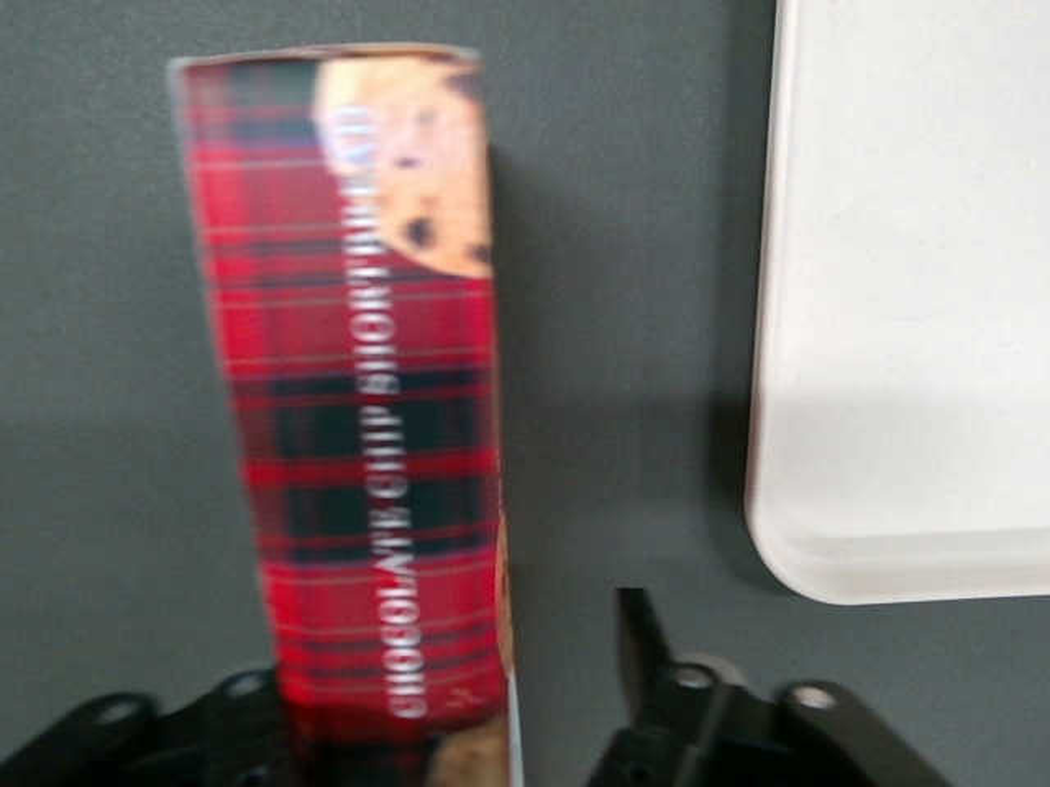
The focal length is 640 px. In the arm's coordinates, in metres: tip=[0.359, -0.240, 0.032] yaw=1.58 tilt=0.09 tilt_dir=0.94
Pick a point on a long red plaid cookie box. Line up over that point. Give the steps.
Long red plaid cookie box: pixel (369, 410)
Spot straight below the gripper: (482, 605)
Error right in the image ~ -0.014 m
Error up in the image ~ 0.065 m
Image right, in the arm's axes = (cos(yaw), sin(yaw)) = (cos(1.58), sin(1.58)) = (-0.009, 1.000)
Image up, in the arm's axes = (-sin(yaw), cos(yaw)) = (-1.000, -0.009)
Move = error right * image right + error up * image up = -0.014 * (-0.009, 1.000) + 0.065 * (-1.000, -0.009) = (-0.065, -0.015) m
New position = tip + move = (0.359, -0.240) + (-0.065, -0.015) = (0.294, -0.255) m
Distance to move = sqrt((-0.065)**2 + (-0.015)**2) = 0.067 m
Lined up before moving (within 0.02 m)? 0.067 >= 0.02, so no
